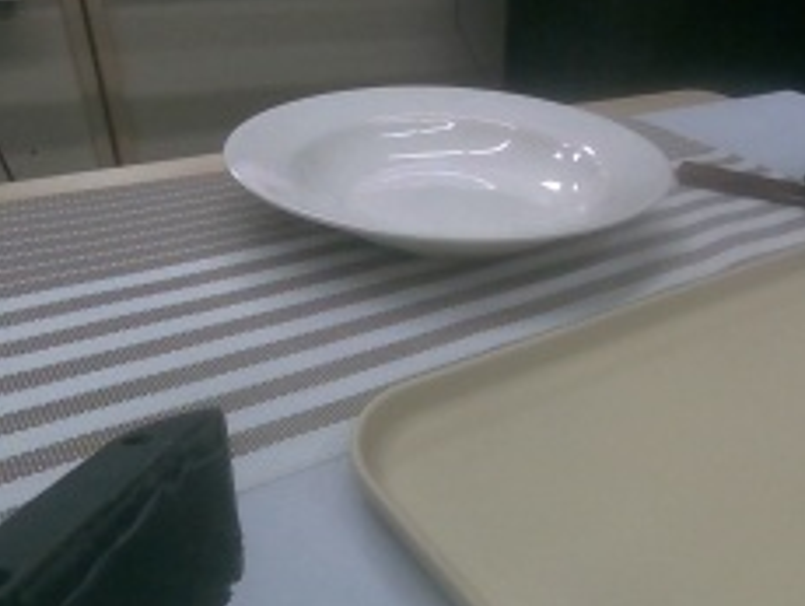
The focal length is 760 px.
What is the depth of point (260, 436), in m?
0.240
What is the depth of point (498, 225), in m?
0.376
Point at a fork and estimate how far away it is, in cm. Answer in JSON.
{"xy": [698, 173], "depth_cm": 47.5}
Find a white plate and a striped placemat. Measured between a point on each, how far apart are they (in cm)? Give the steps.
White plate: at (449, 169), depth: about 42.6 cm
Striped placemat: at (141, 303), depth: about 29.8 cm
Gap across the image: about 14.2 cm
Depth gap = 42.6 - 29.8 = 12.8 cm
Straight-line distance = sqrt(gap across the image^2 + depth gap^2) = sqrt(14.2^2 + 12.8^2) = 19.1 cm
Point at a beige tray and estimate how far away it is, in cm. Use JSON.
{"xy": [659, 485], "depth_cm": 23.2}
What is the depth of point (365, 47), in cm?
161.6
